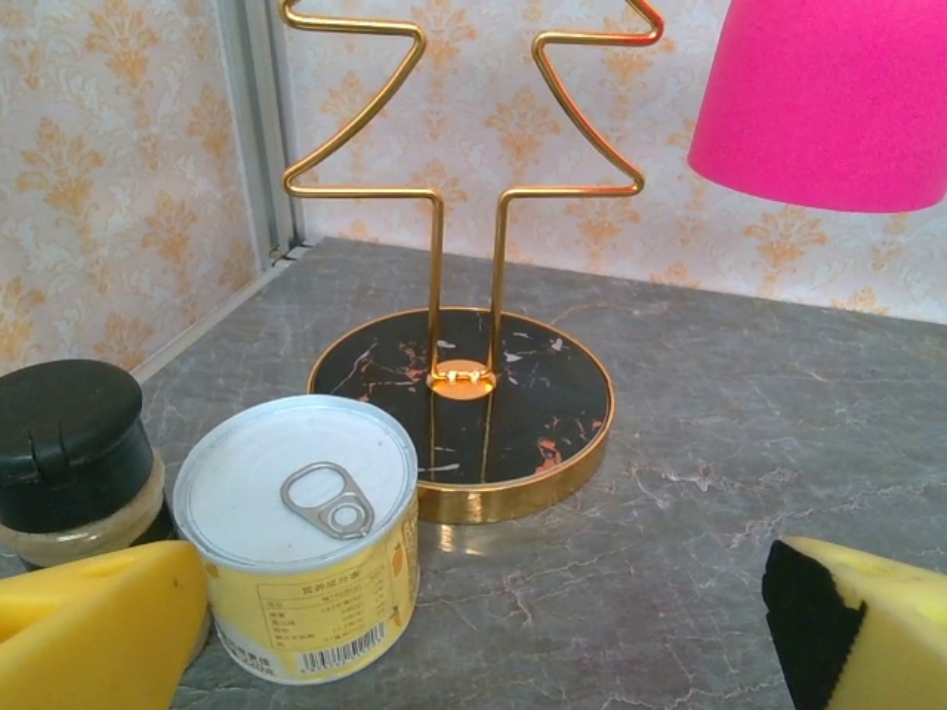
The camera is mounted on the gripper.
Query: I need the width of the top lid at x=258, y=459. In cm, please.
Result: Approximately 7.3 centimetres.
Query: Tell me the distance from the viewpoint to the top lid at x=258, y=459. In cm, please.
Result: Approximately 18.8 centimetres.
